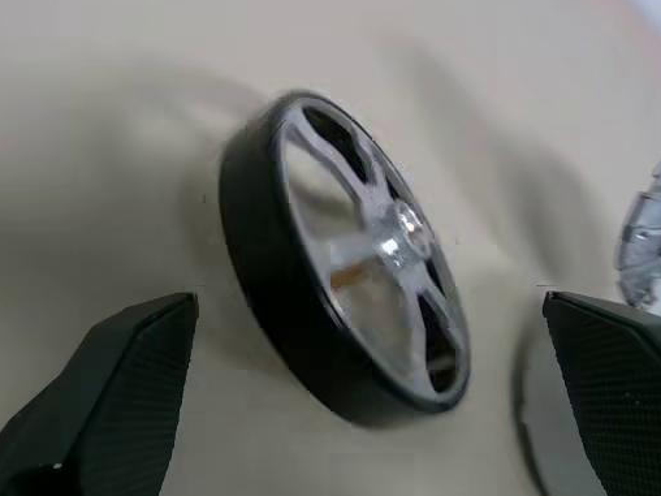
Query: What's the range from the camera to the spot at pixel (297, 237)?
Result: 8.9 cm
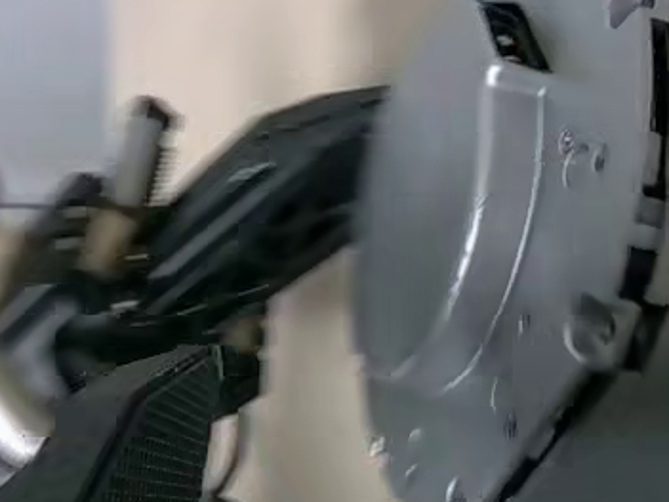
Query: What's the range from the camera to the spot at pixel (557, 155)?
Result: 7.6 cm
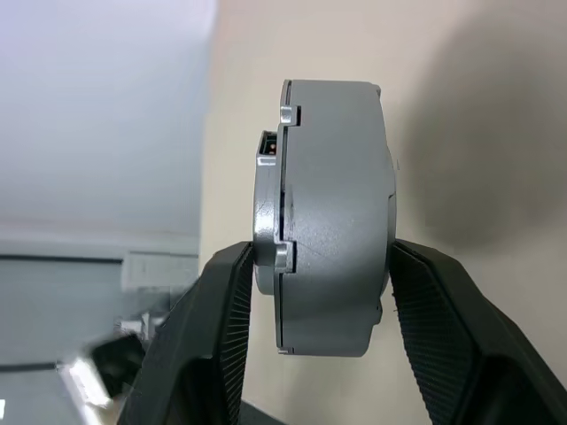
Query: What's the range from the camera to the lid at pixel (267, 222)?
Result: 9.4 cm
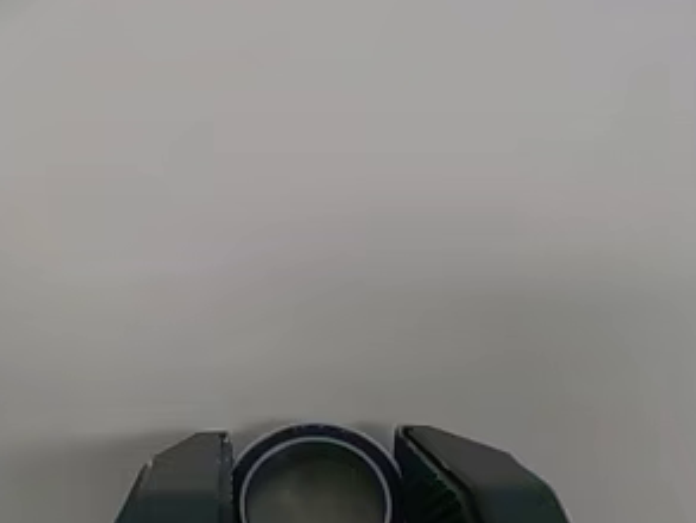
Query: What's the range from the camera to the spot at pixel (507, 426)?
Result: 10.5 cm
